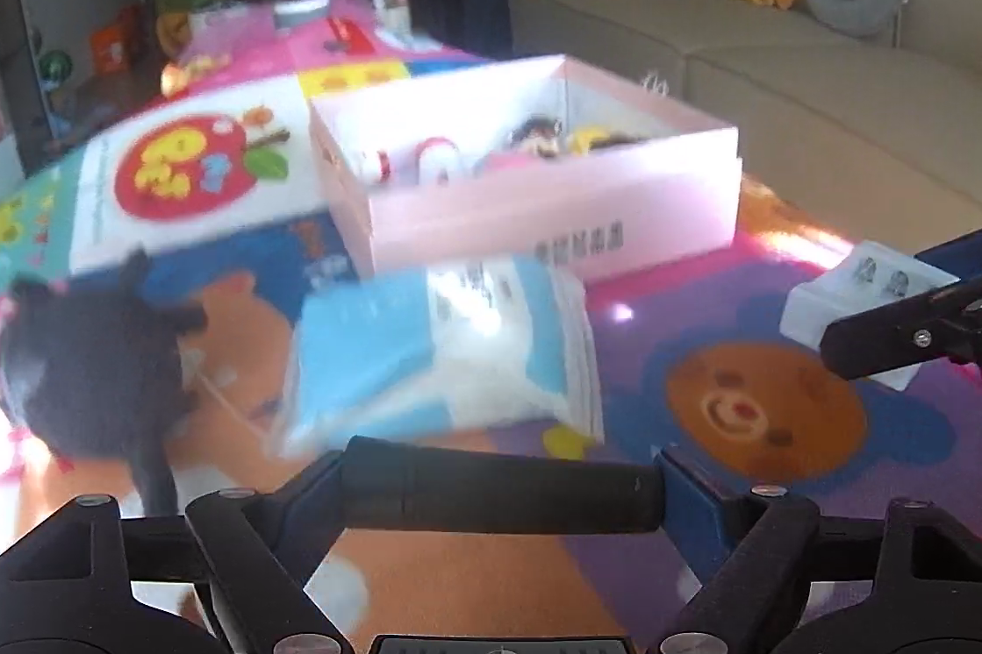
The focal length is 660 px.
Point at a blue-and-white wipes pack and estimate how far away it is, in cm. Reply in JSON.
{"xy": [465, 344], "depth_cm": 22.2}
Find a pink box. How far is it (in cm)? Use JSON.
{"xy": [617, 210], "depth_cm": 31.2}
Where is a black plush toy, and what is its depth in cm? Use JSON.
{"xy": [85, 365], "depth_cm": 20.5}
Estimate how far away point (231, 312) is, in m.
0.327
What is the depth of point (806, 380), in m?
0.254
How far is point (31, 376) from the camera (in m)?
0.200
